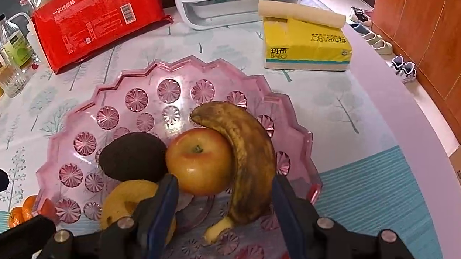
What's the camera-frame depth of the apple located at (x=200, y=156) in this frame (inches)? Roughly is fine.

Depth: 7in.

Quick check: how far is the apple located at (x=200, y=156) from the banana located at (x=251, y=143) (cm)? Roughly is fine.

Roughly 4cm in a straight line.

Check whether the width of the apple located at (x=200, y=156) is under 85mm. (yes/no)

yes

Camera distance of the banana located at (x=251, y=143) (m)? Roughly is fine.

Approximately 0.18m.

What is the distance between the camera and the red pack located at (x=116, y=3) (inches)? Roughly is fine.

I'd say 15in.

